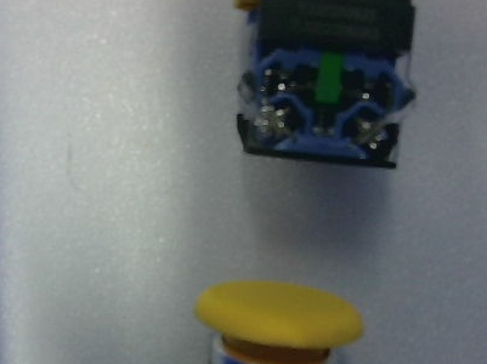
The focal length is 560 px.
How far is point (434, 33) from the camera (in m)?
0.150
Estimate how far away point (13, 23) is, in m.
0.153
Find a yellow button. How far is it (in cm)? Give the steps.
Pixel: (261, 312)
Edges: (196, 305), (362, 323)
Size in the image = √((362 - 196)² + (323 - 305)²) = 167 px
Actual size ≈ 4.2 cm
Depth = focal length · actual size / size in the image = 560 · 4.2 / 167 = 14.1 cm
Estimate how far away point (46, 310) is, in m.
0.157
